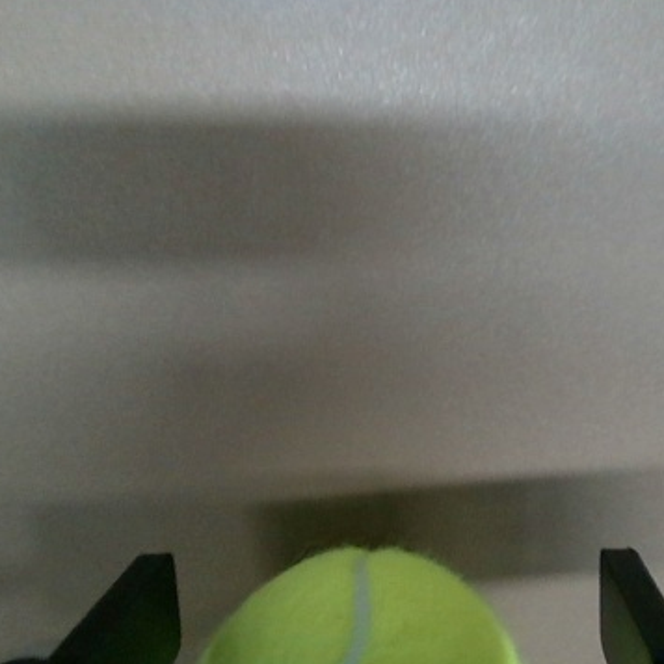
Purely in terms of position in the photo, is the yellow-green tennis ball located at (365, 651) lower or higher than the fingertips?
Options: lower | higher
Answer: lower
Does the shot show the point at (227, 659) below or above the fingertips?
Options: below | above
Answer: below
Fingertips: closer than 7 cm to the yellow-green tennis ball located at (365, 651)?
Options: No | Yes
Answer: Yes
